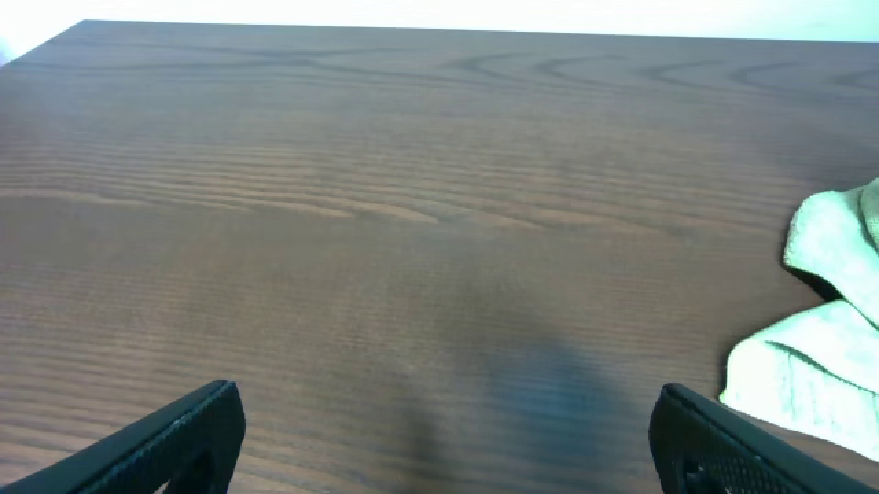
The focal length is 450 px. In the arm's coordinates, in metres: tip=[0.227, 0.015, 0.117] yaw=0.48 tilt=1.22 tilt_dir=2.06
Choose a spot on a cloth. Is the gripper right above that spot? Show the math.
Cloth: pixel (804, 365)
Where the gripper would land: below the picture
Gap right in the picture ≈ 0.197 m
Gap up in the picture ≈ 0.080 m
Picture right, in the arm's axes = (cos(yaw), sin(yaw)) = (cos(0.48), sin(0.48)) = (0.887, 0.462)
Picture up, in the arm's axes = (-sin(yaw), cos(yaw)) = (-0.462, 0.887)
Move = gap right × picture right + gap up × picture up = 0.197 × (0.887, 0.462) + 0.080 × (-0.462, 0.887) = (0.138, 0.162) m
Target = tip + move = (0.227, 0.015) + (0.138, 0.162) = (0.365, 0.177) m
Distance to move = √(0.138² + 0.162²) = 0.213 m
Lined up (within 0.02 m)? 0.213 ≥ 0.02, so no
